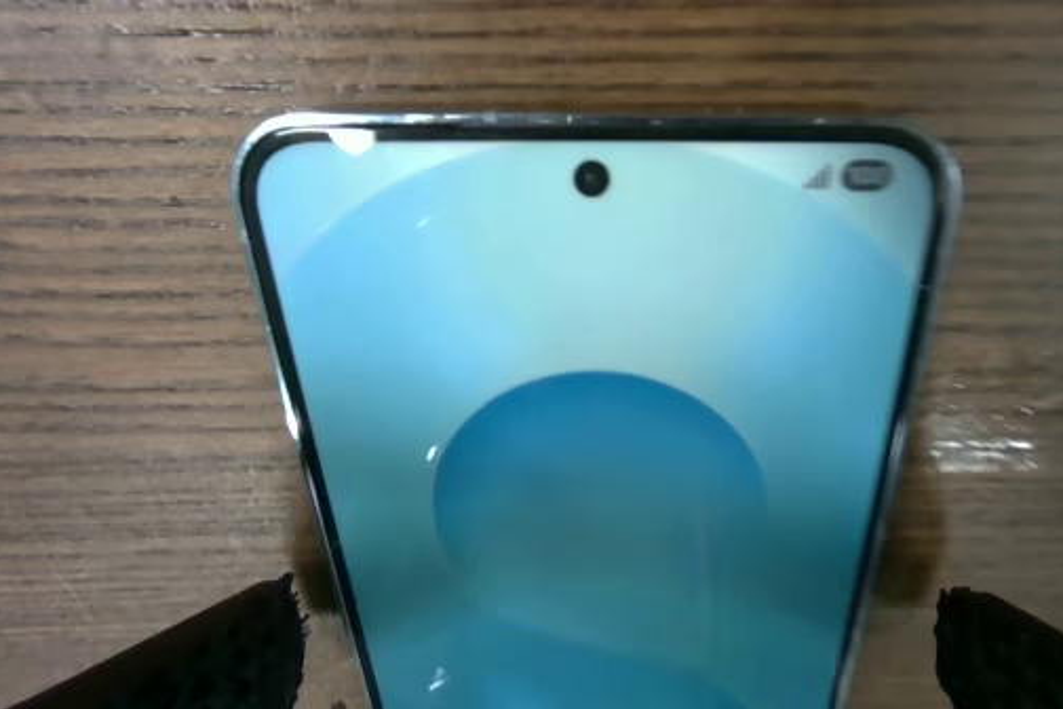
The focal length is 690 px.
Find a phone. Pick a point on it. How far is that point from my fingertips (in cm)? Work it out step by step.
Where the fingertips would meet: pixel (626, 624), depth ≈ 9.5 cm
Phone: pixel (597, 307), depth ≈ 7.4 cm
Ahead = object depth − fingertip depth = 7.4 − 9.5 = -2.1 cm
Right of the fingertips ≈ -0.3 cm
Down from the fingertips ≈ -4.2 cm
Distance = √(ahead² + right² + down²) = √((-2.1)² + (-0.3)² + (-4.2)²) = 4.7 cm
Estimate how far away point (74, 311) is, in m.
0.08
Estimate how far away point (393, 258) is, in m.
0.07
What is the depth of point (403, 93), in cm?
7.1
